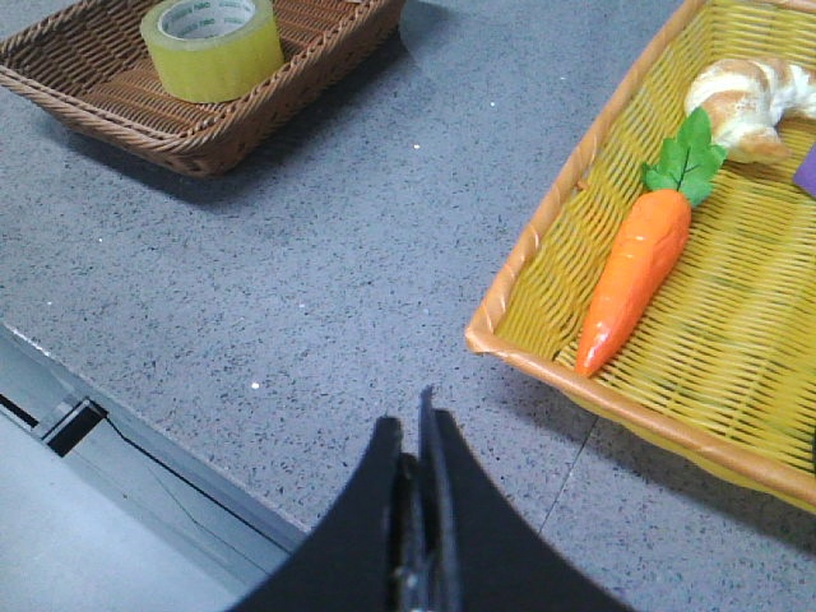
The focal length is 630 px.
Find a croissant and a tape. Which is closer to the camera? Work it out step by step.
Croissant: at (746, 94), depth: about 42.4 cm
Tape: at (213, 47), depth: about 50.2 cm
Depths: 42.4 < 50.2
Closer: croissant
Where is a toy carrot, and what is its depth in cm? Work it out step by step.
Location: (650, 241)
Endpoints: (619, 231), (677, 258)
Size in pixels = sqrt((677 - 619)^2 + (258 - 231)^2) = 64 px
Real size: about 3.7 cm
Distance from the camera = focal length * real size / size in pixels = 630 * 3.7 / 64 = 36.4 cm
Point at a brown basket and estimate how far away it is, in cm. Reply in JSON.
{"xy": [80, 64], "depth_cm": 56.1}
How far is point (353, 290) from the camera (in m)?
0.41
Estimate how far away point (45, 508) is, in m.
1.08
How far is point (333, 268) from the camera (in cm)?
42.6
